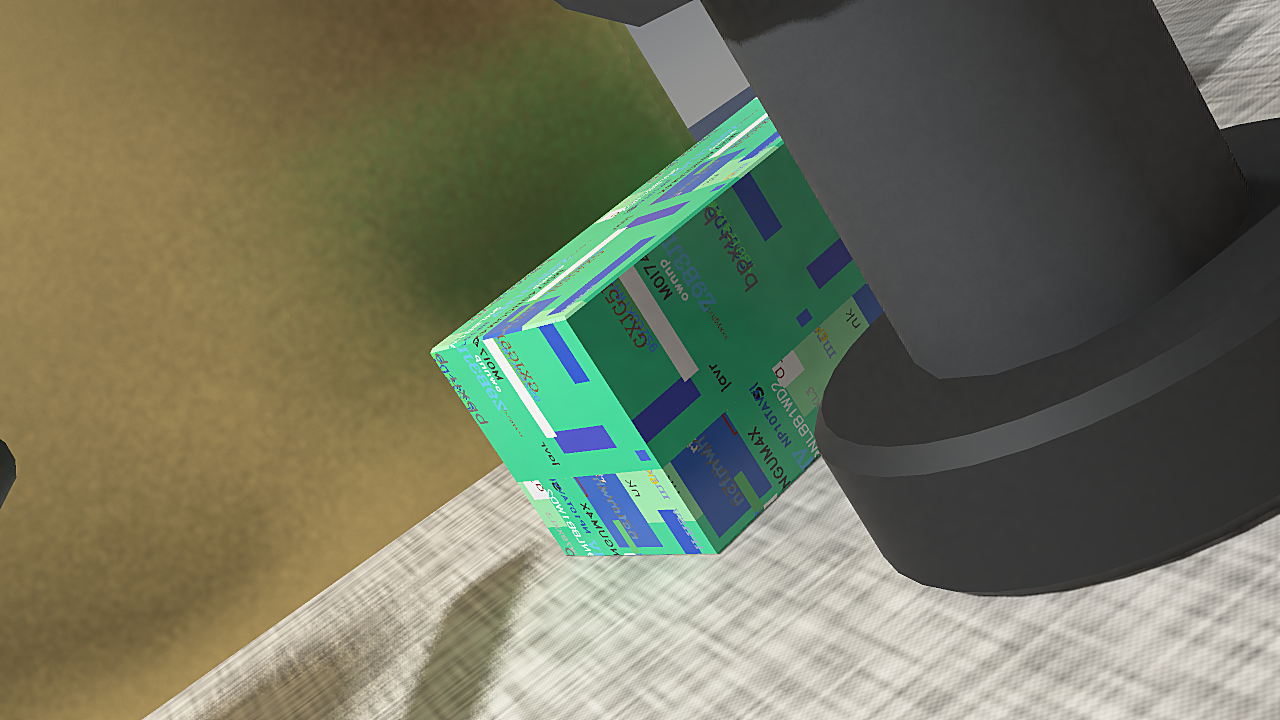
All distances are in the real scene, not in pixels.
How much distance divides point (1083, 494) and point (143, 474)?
0.368m

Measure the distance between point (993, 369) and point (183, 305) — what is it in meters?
0.333

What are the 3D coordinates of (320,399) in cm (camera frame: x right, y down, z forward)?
(-11.0, 1.4, 58.2)

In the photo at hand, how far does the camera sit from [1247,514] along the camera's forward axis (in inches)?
11.32

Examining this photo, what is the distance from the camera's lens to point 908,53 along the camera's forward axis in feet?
0.958

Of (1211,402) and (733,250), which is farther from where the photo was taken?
(733,250)

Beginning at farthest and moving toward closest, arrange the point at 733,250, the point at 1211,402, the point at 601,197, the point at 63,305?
1. the point at 601,197
2. the point at 63,305
3. the point at 733,250
4. the point at 1211,402

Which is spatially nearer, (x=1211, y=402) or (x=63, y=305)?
(x=1211, y=402)

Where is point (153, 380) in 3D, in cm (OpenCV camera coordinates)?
(-16.3, 0.7, 56.5)

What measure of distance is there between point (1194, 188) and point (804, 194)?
14.7 centimetres

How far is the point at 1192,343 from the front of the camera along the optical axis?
28.2 centimetres

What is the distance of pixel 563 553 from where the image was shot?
1.573 ft

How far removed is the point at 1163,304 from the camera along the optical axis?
0.301 m

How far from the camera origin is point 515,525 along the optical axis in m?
0.529

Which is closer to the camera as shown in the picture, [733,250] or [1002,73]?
[1002,73]

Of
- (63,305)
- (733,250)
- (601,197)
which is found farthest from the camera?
(601,197)

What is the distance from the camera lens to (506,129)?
594mm

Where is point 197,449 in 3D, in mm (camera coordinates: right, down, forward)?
(-150, 30, 571)

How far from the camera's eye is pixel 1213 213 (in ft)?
1.010

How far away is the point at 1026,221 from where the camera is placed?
0.984 feet

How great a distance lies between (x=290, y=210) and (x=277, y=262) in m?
0.018

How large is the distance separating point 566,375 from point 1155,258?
15.7 centimetres

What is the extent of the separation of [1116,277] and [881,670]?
0.278 feet
